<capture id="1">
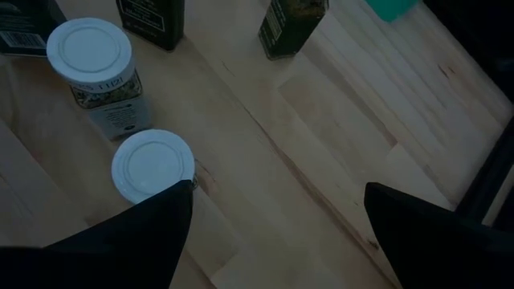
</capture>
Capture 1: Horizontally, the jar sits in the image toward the left.
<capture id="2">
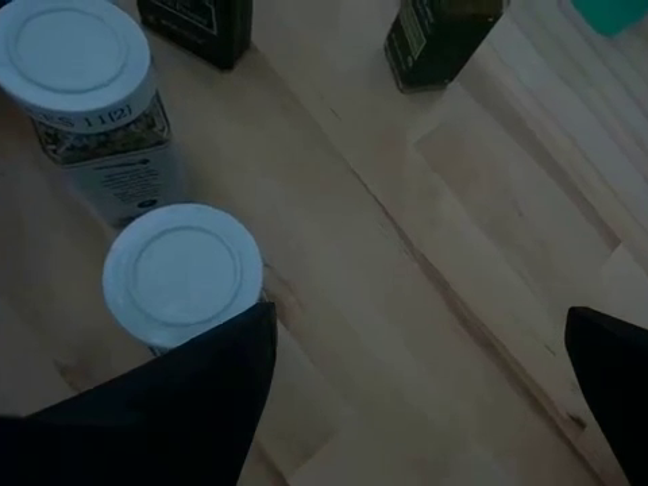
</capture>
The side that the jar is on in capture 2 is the left.
